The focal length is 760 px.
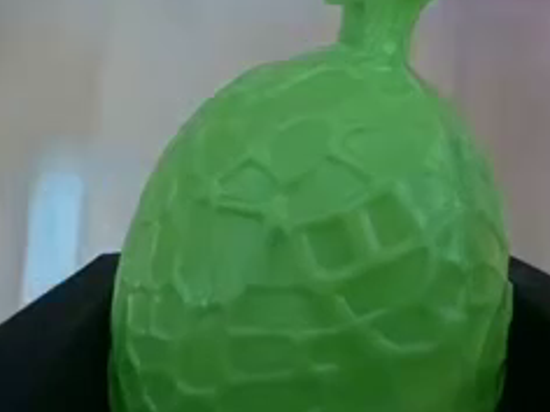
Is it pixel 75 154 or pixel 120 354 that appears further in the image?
pixel 75 154

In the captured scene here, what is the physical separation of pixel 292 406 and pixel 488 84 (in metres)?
0.160

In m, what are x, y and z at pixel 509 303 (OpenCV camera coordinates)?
(0.026, 0.011, 0.087)

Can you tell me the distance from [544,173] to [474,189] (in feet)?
0.451

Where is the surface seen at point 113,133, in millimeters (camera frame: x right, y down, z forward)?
(-43, -19, 194)

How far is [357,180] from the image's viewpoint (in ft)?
0.234

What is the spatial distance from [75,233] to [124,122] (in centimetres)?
3.2

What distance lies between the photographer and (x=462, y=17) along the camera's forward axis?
21.7 centimetres

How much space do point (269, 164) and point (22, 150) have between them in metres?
0.134

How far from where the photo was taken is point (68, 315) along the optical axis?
83 millimetres

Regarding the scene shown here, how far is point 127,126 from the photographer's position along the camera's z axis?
19.6cm

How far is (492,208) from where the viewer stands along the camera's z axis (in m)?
0.082

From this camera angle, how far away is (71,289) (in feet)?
0.301

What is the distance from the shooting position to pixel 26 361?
0.071m

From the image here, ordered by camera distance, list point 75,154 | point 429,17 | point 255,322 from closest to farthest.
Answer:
point 255,322, point 75,154, point 429,17

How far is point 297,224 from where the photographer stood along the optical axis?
7.0 centimetres

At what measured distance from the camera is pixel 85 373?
81 millimetres

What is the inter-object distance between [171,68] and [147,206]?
12.7cm

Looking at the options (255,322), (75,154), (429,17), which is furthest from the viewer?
(429,17)

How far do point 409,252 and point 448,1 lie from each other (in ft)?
0.538

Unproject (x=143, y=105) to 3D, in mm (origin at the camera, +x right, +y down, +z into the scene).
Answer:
(-35, -27, 198)

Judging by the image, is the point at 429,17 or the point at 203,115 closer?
the point at 203,115
